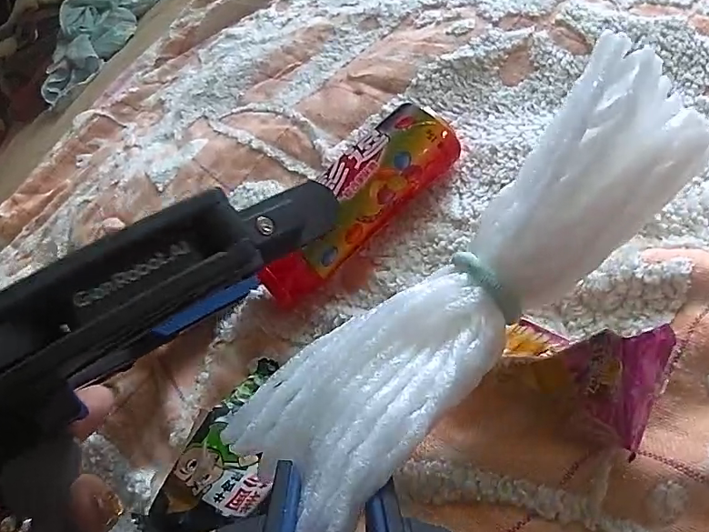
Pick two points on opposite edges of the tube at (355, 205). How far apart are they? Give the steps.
Physical size ≈ 3.0 cm
Endpoints: (325, 172), (380, 233)
Size in pixels = √((380 - 325)² + (233 - 172)²) = 82 px
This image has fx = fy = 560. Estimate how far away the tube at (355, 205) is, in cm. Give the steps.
Depth = focal length · physical size / size in pixels = 560 · 3.0 / 82 = 20.5 cm
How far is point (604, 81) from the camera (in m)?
0.107
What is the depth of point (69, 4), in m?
1.080
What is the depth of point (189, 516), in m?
0.157
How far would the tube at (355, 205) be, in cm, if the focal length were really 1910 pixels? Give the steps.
Depth = focal length · physical size / size in pixels = 1910 · 3.0 / 82 = 69.9 cm
